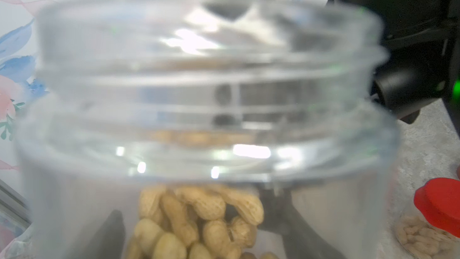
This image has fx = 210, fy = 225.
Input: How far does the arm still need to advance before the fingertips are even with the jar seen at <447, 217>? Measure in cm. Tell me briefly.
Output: Approx. 12 centimeters.
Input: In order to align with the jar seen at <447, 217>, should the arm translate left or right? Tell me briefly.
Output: My answer: right.
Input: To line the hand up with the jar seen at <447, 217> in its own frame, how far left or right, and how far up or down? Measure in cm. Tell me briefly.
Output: Go 32 centimeters to the right and 15 centimeters down.
